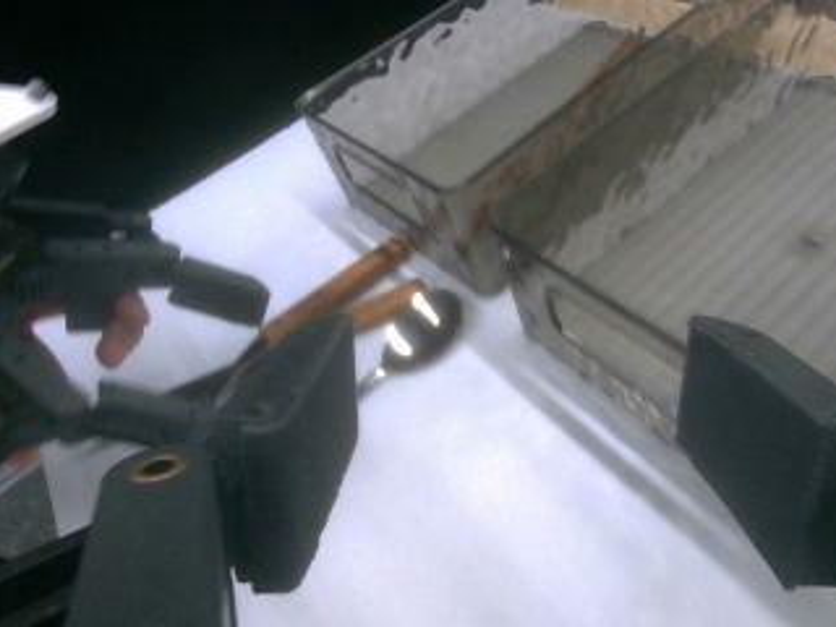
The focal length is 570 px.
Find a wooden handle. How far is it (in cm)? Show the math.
Location: (372, 267)
Edge pixels: (264, 343), (407, 242)
Apparent span = √((407 − 264)² + (343 − 242)²) = 175 px
Physical span ≈ 9.9 cm
Distance from the camera = focal length × physical span / apparent span = 570 × 9.9 / 175 = 32.2 cm
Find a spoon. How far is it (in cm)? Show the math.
Location: (424, 330)
Edge pixels: (381, 380), (453, 294)
Apparent span = √((453 − 381)² + (380 − 294)²) = 112 px
Physical span ≈ 5.9 cm
Distance from the camera = focal length × physical span / apparent span = 570 × 5.9 / 112 = 30.0 cm
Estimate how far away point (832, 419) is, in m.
0.067
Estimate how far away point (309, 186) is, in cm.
41.5
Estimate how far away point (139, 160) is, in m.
0.511
